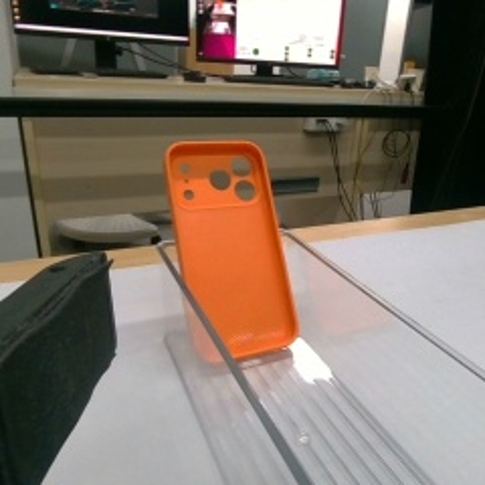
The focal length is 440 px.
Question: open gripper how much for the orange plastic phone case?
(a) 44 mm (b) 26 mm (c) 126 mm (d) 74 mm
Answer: (d) 74 mm

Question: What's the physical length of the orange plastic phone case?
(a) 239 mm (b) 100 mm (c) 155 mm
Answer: (c) 155 mm

